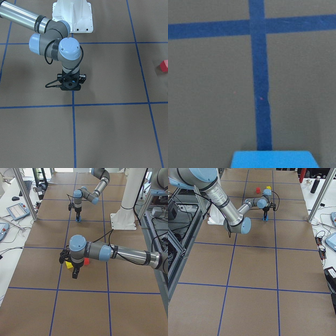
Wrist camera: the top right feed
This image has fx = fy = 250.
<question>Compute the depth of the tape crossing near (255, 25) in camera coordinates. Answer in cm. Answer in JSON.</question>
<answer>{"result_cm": 16.1}</answer>
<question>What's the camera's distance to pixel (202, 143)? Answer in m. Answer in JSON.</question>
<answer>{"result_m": 0.168}</answer>
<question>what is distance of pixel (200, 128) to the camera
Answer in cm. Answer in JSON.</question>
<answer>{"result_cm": 16.7}</answer>
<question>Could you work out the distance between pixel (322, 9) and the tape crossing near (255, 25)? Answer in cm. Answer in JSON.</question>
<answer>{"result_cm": 4.5}</answer>
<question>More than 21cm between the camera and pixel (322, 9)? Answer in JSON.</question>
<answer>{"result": false}</answer>
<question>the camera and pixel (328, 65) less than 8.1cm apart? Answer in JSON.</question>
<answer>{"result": false}</answer>
